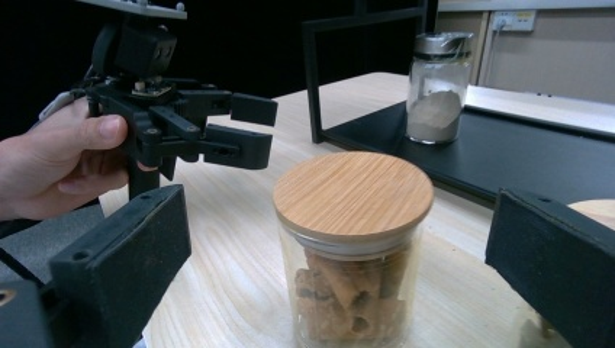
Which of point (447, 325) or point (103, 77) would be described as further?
point (103, 77)

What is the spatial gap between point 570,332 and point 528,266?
0.050ft

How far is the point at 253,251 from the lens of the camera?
0.805 feet

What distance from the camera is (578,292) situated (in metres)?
0.066

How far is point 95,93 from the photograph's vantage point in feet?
0.766

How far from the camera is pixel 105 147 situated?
8.65 inches

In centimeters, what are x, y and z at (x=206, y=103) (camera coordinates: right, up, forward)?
(-9.1, 6.4, 28.7)

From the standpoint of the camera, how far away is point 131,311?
2.59 inches

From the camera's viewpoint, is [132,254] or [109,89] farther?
[109,89]

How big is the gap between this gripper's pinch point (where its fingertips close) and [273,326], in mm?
119

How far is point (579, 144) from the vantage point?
360 mm

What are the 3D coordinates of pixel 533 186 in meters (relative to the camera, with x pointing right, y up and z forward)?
(0.211, -0.011, 0.292)

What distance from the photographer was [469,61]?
0.318 m

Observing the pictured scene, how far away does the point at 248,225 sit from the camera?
274mm

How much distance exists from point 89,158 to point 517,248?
0.950 ft

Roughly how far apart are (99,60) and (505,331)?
321mm

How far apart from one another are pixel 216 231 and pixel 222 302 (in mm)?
76

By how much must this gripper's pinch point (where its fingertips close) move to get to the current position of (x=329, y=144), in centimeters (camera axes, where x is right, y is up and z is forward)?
(2.1, 4.6, 30.0)

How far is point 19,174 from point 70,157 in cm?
3.9

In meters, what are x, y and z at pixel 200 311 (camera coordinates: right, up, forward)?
(-0.068, -0.088, 0.202)

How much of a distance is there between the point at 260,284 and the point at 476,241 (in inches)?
6.42

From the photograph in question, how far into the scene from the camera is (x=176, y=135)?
223 mm

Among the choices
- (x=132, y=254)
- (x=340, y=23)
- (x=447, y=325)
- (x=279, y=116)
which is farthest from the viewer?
(x=279, y=116)

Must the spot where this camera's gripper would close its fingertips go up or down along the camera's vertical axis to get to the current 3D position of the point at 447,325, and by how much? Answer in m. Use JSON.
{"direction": "down", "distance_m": 0.081}

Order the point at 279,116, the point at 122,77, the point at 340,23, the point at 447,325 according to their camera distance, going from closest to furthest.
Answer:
the point at 447,325, the point at 122,77, the point at 340,23, the point at 279,116

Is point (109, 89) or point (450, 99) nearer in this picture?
point (109, 89)

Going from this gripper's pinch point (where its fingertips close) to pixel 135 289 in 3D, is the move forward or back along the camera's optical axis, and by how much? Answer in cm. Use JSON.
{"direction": "back", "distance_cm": 4.5}
